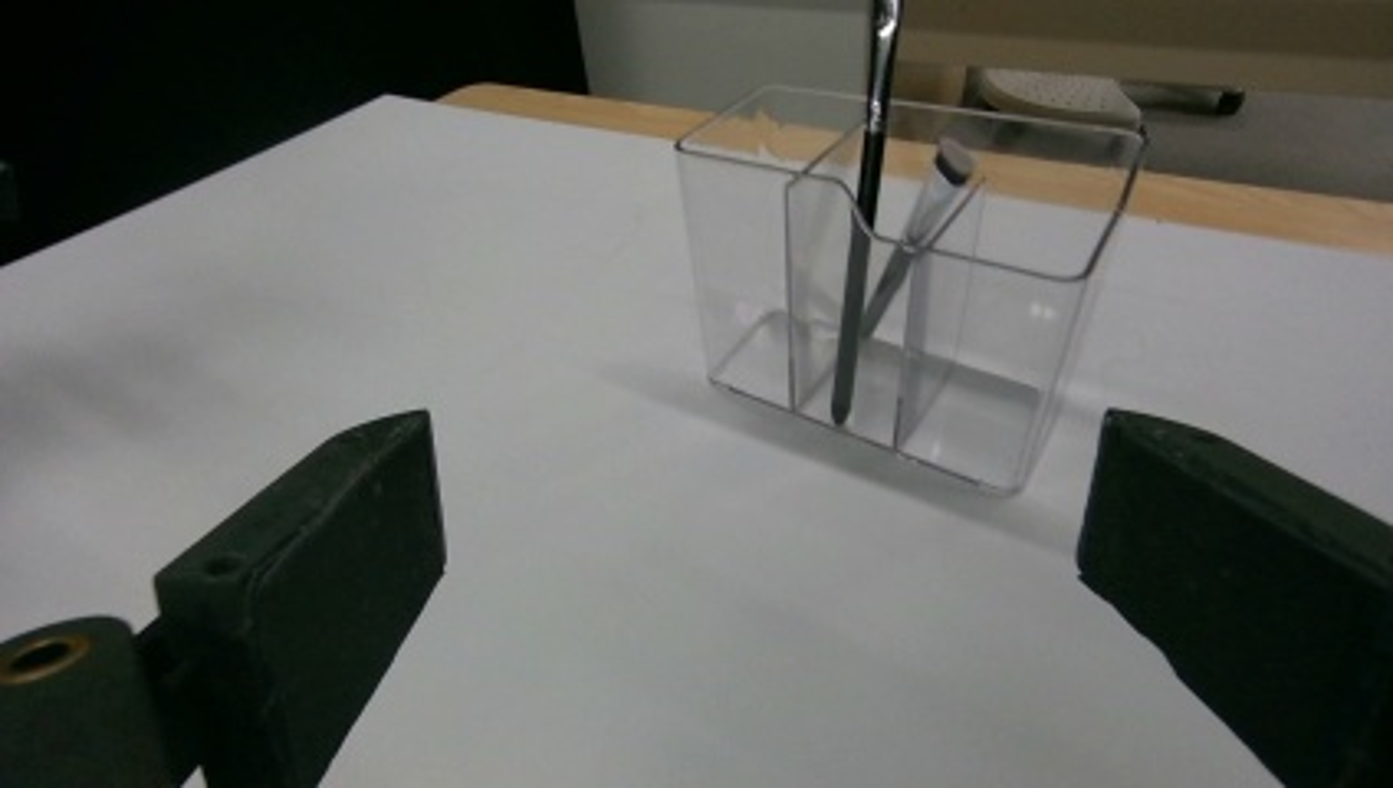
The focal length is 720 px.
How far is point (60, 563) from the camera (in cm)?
26.1
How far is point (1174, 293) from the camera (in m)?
0.303
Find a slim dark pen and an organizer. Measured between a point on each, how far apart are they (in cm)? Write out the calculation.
Slim dark pen: pixel (878, 64), depth ~ 23.1 cm
Organizer: pixel (964, 352), depth ~ 20.9 cm
Gap in the image plane ~ 9.7 cm
Depth gap = 23.1 - 20.9 = 2.2 cm
Total distance = sqrt(gap in the image plane**2 + depth gap**2) = sqrt(9.7**2 + 2.2**2) = 9.9 cm
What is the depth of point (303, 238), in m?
0.440
